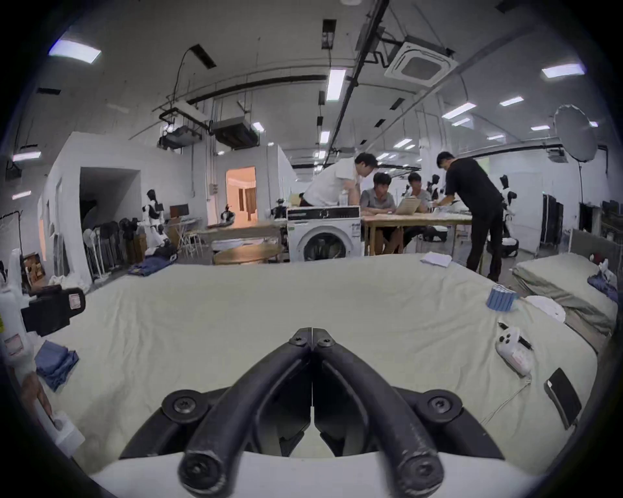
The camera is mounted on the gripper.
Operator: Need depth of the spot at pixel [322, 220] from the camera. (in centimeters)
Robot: Looking through the camera, the spot at pixel [322, 220] is about 138.7 cm away.
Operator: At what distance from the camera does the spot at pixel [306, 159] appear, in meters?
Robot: The distance from the camera to the spot at pixel [306, 159] is 7.914 m.
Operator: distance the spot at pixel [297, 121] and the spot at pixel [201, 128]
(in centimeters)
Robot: The distance separating the spot at pixel [297, 121] and the spot at pixel [201, 128] is roughly 427.3 cm.
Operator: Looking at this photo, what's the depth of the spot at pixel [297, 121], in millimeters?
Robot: From the viewpoint of this photo, the spot at pixel [297, 121] is 6993 mm away.
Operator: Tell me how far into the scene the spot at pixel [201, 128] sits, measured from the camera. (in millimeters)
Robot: Seen from the camera, the spot at pixel [201, 128] lies at a depth of 4475 mm.
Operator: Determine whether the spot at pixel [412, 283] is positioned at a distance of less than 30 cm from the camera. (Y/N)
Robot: N
